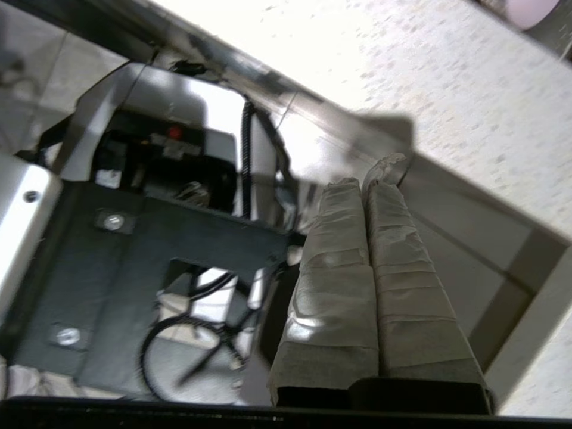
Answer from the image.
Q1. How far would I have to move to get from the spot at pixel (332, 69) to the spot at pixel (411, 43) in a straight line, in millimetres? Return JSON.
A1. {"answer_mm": 54}

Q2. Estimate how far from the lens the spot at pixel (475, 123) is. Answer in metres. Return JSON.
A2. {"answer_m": 0.243}

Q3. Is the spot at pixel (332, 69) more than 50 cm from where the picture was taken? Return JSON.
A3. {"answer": false}

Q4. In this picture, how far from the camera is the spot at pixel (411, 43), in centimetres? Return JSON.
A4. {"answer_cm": 23.8}

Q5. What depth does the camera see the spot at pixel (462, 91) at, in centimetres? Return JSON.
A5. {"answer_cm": 24.0}

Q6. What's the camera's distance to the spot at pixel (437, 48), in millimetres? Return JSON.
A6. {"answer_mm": 237}

